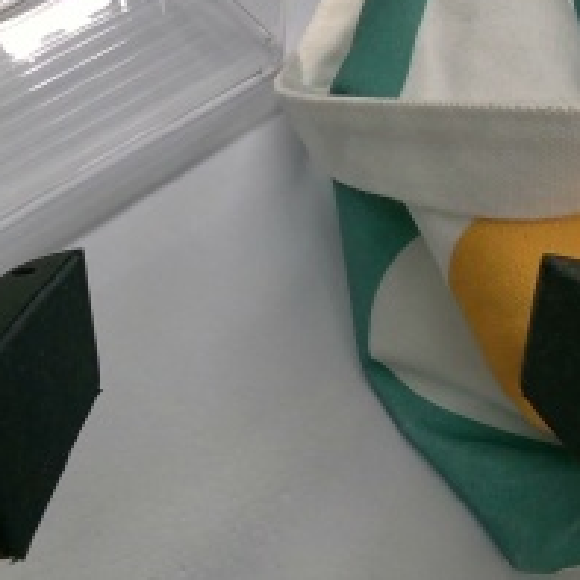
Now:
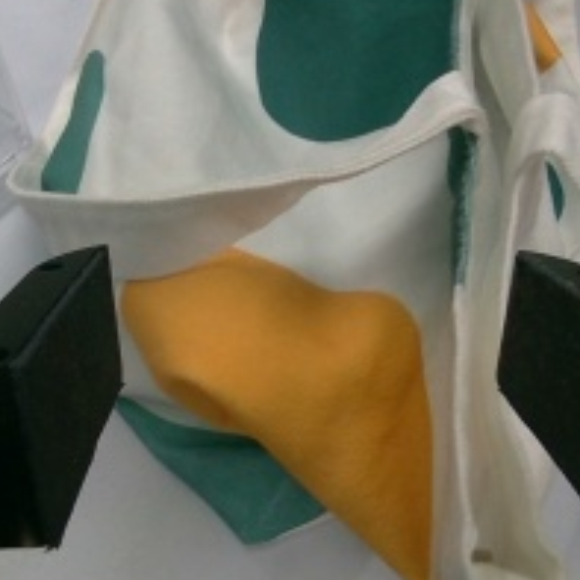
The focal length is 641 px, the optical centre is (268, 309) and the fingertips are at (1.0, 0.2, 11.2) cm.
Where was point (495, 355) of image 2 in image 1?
out of view
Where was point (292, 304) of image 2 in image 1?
out of view
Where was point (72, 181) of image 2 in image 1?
[389, 86]
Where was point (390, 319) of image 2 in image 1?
out of view
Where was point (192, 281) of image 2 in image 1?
[569, 232]
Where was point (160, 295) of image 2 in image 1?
[515, 245]
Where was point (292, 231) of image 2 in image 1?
out of view
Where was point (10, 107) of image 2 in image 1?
[263, 13]
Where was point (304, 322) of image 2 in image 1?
out of view
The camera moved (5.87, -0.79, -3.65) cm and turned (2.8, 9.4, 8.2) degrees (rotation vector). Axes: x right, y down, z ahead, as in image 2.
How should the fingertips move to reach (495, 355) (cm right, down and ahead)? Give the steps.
Same point in image 1: out of view, so can't triangulate
Estimated depth: about 16.4 cm
Right of the camera = (x - centre x) * depth / focal length = (495 - 268) * 16.4 / 641 = 5.8 cm
Down from the camera = (y - centre y) * depth / focal length = (355 - 309) * 16.4 / 641 = 1.2 cm
From the fingertips = (right, down, depth) - fingertips = (5.8, 1.2, 16.4) - (1.0, 0.2, 11.2) = (4.8, 1.0, 5.2) cm
Between the fingers? no
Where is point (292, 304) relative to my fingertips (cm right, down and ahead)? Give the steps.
Same point in image 1: out of view, so can't triangulate
Estimated depth: about 18.0 cm
Right of the camera = (x - centre x) * depth / focal length = (292 - 268) * 18.0 / 641 = 0.7 cm
Down from the camera = (y - centre y) * depth / focal length = (304 - 309) * 18.0 / 641 = -0.1 cm
From the fingertips = (right, down, depth) - fingertips = (0.7, -0.1, 18.0) - (1.0, 0.2, 11.2) = (-0.3, -0.3, 6.8) cm
Between the fingers? no
